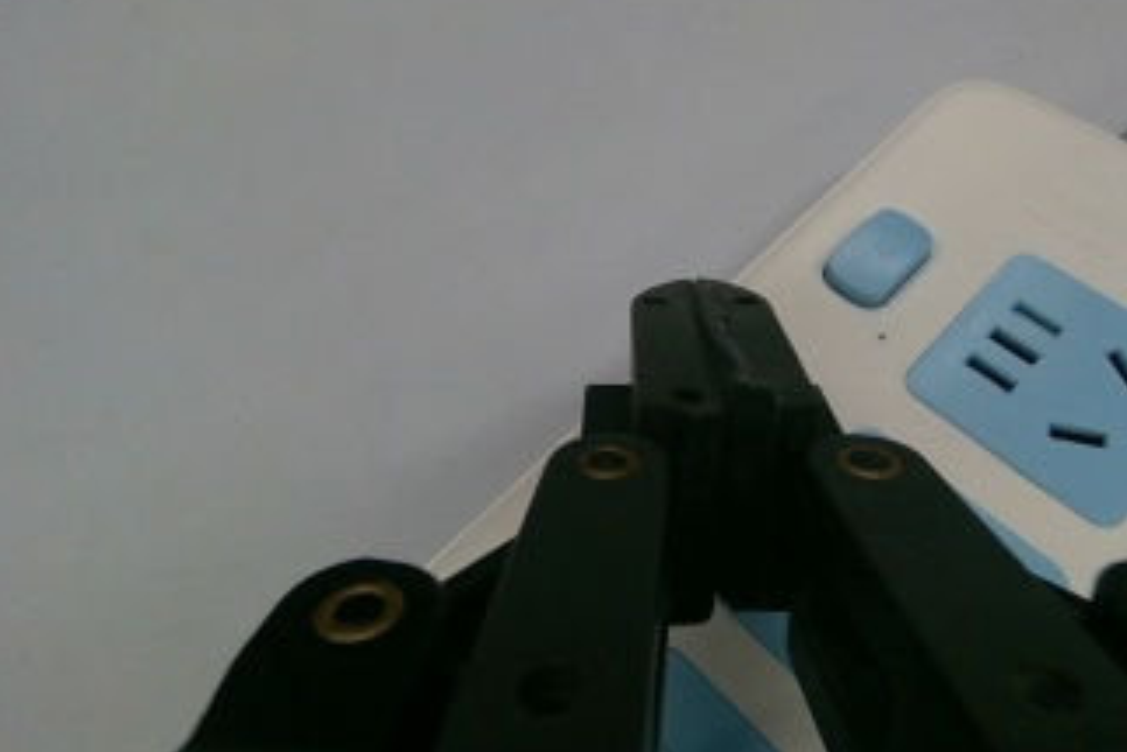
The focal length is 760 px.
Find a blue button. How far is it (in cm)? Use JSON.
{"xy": [880, 260], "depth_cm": 12.2}
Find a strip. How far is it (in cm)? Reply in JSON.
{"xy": [1104, 215], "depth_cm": 12.4}
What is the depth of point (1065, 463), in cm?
10.5
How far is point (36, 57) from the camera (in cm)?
22.3
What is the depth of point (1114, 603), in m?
0.060
